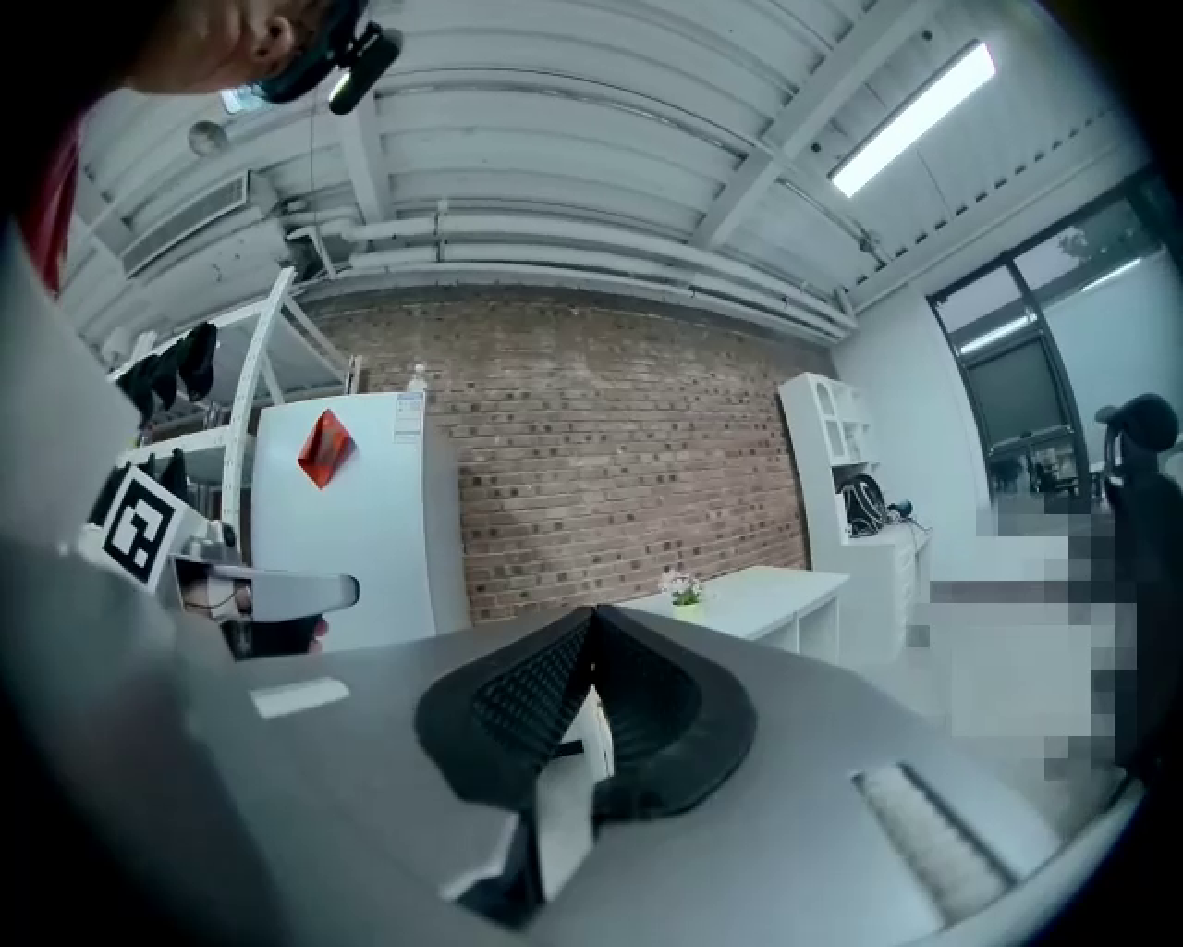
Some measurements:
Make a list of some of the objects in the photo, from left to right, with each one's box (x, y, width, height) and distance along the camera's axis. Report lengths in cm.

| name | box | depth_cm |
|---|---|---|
| white refrigerator | [250, 392, 220, 259] | 54.5 |
| white shelf cabinet | [621, 566, 227, 98] | 81.2 |
| potted flower plant | [660, 566, 44, 43] | 88.9 |

